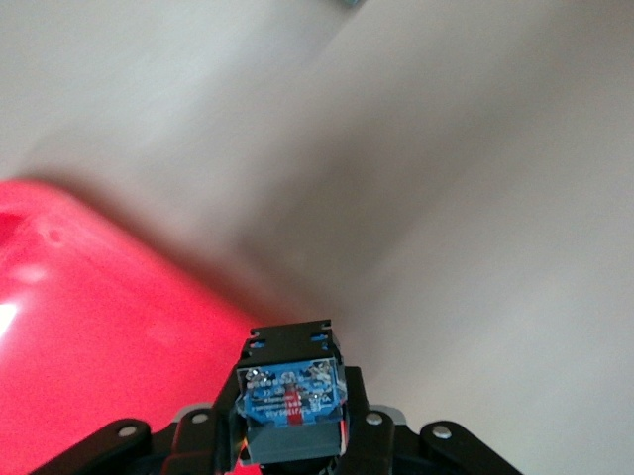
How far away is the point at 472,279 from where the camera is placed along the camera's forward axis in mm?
270

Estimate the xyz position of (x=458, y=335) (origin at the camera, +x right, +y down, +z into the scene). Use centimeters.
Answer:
(10.4, 7.1, 28.7)

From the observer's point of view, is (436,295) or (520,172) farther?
(436,295)

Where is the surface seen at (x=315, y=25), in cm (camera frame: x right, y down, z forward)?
(-0.2, -11.2, 19.7)

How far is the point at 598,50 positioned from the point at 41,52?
30.0 centimetres

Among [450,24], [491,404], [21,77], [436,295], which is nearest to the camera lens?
[21,77]

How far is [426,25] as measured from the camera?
0.206 meters

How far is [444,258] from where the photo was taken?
0.260 m

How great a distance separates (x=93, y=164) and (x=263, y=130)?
0.092 metres

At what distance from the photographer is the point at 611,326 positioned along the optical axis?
12.07 inches

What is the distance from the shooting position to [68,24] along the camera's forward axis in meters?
0.181

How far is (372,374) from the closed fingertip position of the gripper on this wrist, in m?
0.139

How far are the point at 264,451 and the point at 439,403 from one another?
8.82 inches

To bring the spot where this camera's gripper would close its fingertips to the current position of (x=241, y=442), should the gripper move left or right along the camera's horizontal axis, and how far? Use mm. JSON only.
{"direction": "left", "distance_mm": 18}

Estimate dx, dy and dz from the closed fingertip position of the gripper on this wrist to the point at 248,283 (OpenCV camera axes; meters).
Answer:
(-0.035, -0.036, 0.080)

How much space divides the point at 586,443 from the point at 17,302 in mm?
474

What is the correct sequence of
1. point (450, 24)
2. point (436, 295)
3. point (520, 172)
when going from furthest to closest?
point (436, 295) → point (520, 172) → point (450, 24)

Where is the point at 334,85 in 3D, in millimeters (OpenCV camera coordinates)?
(8, -86, 210)

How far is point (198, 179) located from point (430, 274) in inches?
6.38

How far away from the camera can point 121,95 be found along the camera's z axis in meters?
0.194

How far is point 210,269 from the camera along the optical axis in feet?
0.775

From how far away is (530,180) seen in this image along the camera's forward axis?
9.78 inches

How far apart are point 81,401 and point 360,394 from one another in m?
0.220

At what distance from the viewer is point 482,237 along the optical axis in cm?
25.9

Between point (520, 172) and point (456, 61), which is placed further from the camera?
point (520, 172)

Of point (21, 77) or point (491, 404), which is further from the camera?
point (491, 404)

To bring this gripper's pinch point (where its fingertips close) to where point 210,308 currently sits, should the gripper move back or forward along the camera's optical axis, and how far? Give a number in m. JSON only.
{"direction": "forward", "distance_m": 0.079}
